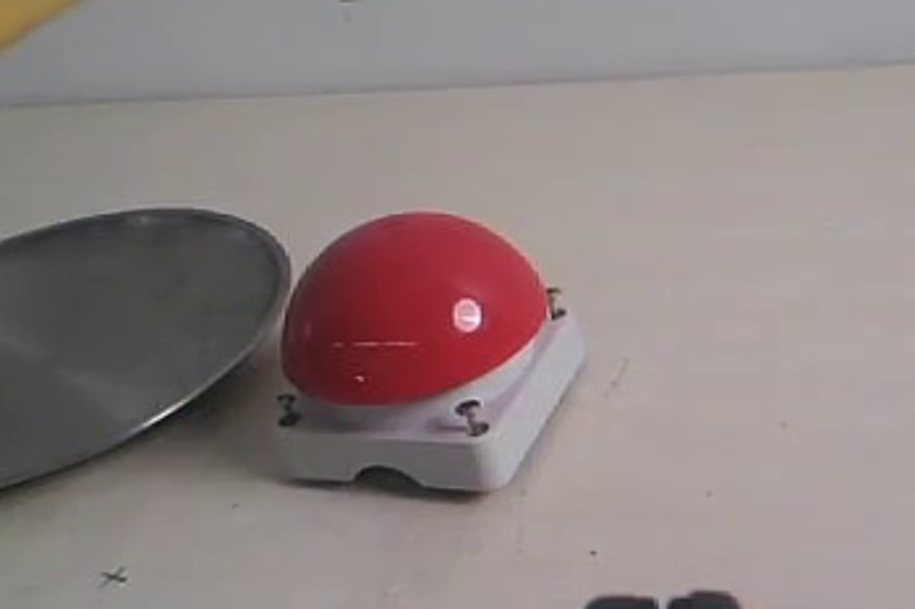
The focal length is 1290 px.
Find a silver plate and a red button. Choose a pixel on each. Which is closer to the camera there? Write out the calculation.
Silver plate: pixel (35, 354), depth ≈ 55.5 cm
Red button: pixel (424, 301), depth ≈ 40.4 cm
Comparison: 40.4 < 55.5
Answer: red button
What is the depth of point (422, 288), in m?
0.405
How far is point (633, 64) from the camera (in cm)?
72.2
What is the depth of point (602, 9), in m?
0.708
